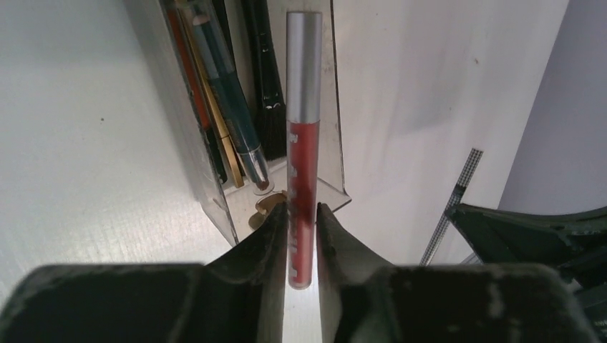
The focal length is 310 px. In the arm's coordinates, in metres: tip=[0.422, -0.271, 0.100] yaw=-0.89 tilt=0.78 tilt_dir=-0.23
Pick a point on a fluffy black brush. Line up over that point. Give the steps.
Fluffy black brush: at (270, 117)
Where the gripper would land: (235, 164)
Offset right in the image ≈ 0.028 m
Offset up in the image ≈ 0.026 m
Image right, in the arm's axes = (cos(yaw), sin(yaw)) = (cos(-0.89), sin(-0.89)) = (0.629, -0.777)
Image up, in the arm's axes = (-sin(yaw), cos(yaw)) = (0.777, 0.629)
Move = offset right · image right + offset up · image up = 0.028 · (0.629, -0.777) + 0.026 · (0.777, 0.629) = (0.038, -0.005) m
Target = tip + move = (0.422, -0.271) + (0.038, -0.005) = (0.460, -0.276) m
Length of the move = √(0.038² + (-0.005)²) = 0.038 m
Lined up before the move (within 0.02 m)? 0.038 ≥ 0.02, so no
